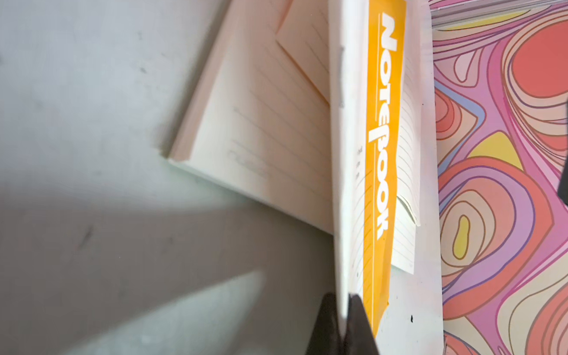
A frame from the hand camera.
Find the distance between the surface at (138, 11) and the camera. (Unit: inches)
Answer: About 2.6in.
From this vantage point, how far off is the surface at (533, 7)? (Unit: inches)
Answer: About 21.6in.
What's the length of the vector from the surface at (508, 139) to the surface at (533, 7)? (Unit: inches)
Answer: About 11.9in.
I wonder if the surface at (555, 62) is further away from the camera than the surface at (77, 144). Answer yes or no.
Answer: Yes.
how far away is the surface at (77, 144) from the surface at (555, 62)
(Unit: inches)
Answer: About 32.4in.
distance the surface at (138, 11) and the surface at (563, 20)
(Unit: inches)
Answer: About 33.4in.
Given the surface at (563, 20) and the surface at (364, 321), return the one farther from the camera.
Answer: The surface at (563, 20).
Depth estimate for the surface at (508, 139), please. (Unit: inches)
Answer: About 22.7in.
